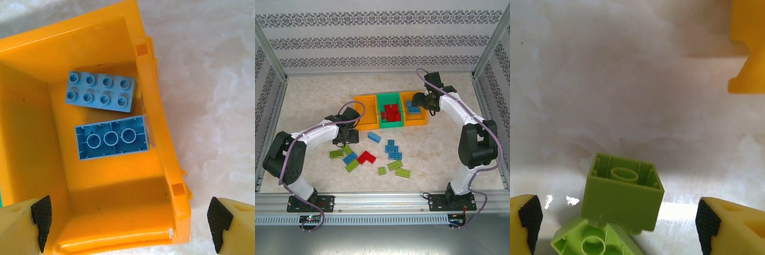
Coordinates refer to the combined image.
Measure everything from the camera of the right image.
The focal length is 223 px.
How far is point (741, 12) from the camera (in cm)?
9.3
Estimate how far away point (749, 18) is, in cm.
8.7
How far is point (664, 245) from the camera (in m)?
0.127
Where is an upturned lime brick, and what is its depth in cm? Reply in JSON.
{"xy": [623, 192], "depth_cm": 8.8}
